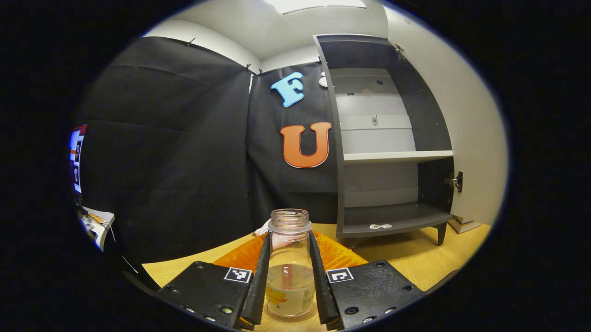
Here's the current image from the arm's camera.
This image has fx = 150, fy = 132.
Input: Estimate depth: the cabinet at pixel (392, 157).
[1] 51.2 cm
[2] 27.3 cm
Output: [2]
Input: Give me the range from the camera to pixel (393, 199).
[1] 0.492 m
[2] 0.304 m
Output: [1]
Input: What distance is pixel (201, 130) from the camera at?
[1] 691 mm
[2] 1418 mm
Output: [1]
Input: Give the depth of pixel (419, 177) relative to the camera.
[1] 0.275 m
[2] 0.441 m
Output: [2]
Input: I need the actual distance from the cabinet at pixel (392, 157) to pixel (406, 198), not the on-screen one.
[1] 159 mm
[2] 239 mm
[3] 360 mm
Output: [3]
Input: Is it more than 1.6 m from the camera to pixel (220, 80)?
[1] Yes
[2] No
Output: [2]
